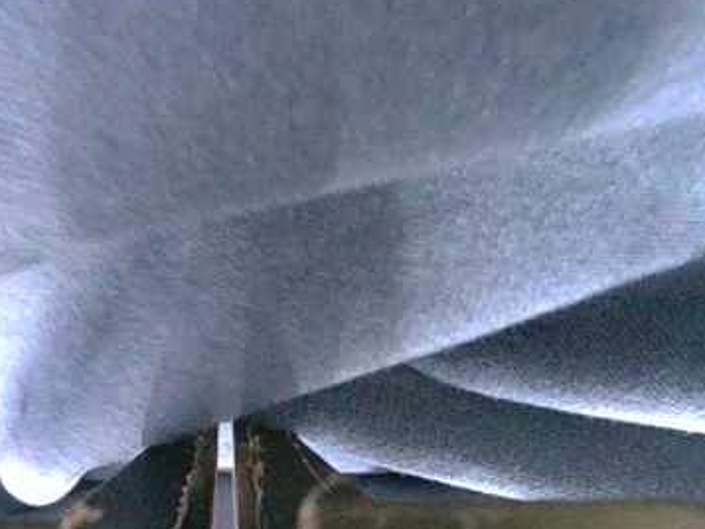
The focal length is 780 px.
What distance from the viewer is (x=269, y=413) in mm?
122

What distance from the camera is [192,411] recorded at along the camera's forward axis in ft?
0.387

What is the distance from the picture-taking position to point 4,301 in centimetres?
10.7

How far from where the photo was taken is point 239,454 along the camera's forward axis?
0.107m

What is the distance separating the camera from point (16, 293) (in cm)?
10.6

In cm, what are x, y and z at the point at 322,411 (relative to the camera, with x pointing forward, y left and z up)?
(11.8, 0.5, -2.3)

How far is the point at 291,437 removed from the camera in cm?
11.1

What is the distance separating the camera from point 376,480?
0.129 m

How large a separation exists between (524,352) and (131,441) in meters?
0.065

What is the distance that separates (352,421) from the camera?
117 millimetres

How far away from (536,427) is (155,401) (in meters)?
0.058

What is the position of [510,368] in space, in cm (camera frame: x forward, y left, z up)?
(11.1, -2.2, -1.4)

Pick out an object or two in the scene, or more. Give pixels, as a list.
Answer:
- t-shirt (245, 109)
